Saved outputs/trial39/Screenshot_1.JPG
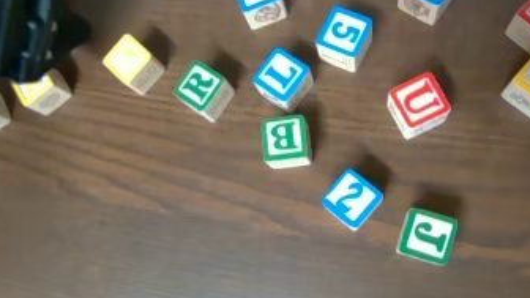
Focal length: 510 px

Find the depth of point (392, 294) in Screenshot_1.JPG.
34.6 centimeters.
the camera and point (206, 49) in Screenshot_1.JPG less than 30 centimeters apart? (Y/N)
N.
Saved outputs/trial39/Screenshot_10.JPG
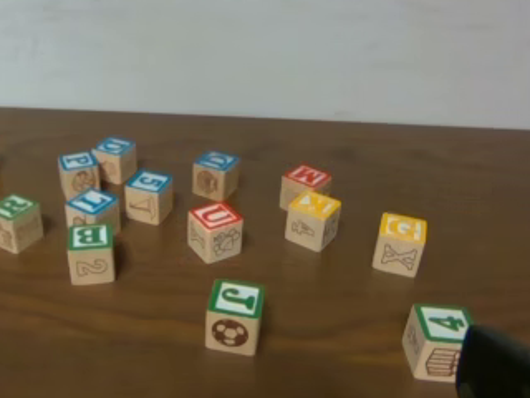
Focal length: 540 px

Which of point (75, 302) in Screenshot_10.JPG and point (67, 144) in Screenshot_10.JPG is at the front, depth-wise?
Point (75, 302) in Screenshot_10.JPG.
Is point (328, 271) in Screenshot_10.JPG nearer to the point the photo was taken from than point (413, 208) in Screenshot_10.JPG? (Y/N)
Y.
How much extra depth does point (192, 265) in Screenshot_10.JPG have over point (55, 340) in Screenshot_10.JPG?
7.5 centimeters.
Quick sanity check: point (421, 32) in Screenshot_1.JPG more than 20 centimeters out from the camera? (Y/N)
Y.
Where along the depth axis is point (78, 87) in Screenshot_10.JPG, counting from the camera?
59.6 centimeters.
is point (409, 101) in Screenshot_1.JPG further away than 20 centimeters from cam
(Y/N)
Y.
